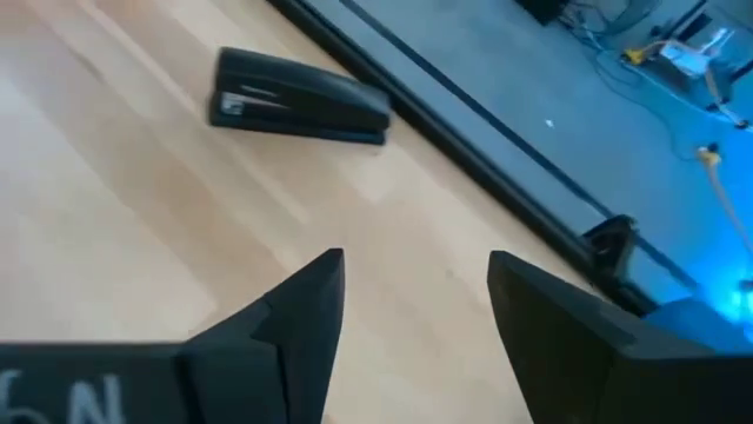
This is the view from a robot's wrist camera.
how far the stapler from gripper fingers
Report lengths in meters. About 0.238 m.
